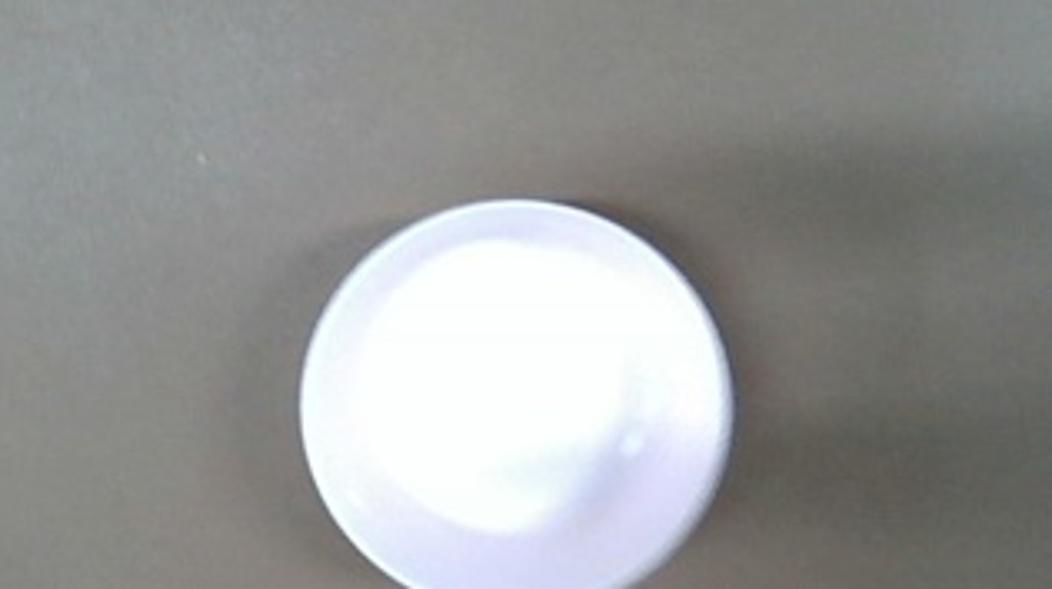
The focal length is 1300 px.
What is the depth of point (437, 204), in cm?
38.7
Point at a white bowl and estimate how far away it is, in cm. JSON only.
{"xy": [514, 404], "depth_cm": 38.5}
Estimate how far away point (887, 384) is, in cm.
39.0
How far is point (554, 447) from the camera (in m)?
0.387
